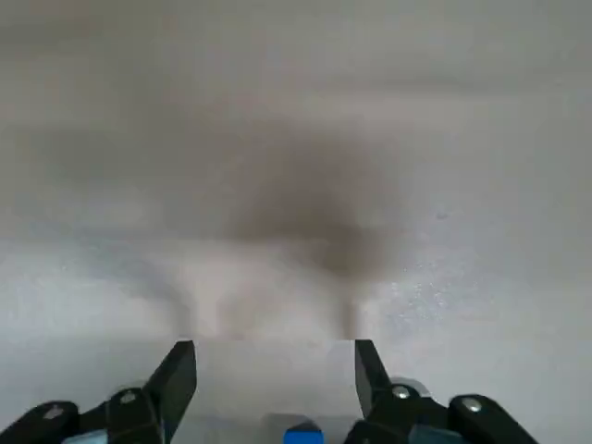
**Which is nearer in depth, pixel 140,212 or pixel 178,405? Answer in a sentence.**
That would be pixel 178,405.

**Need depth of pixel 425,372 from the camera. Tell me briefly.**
Somewhere near 16.7 cm.

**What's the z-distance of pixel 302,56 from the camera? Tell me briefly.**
Depth: 13.2 cm.

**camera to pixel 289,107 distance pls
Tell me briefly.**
About 13.7 cm from the camera.

